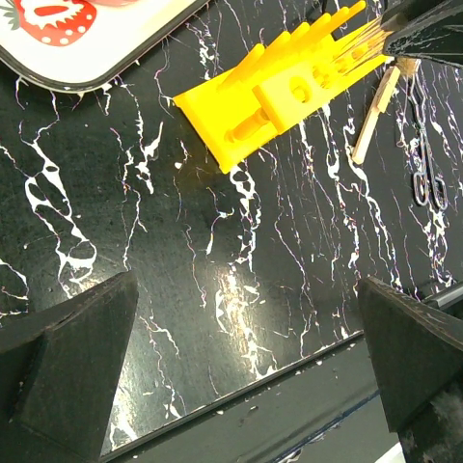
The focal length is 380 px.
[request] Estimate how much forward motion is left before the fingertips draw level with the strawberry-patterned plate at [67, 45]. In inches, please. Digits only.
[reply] 8.1
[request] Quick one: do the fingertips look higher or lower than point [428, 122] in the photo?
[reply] lower
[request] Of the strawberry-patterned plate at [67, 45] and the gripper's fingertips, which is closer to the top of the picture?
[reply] the strawberry-patterned plate at [67, 45]
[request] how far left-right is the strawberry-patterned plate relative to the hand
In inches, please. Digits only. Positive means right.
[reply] -5.5
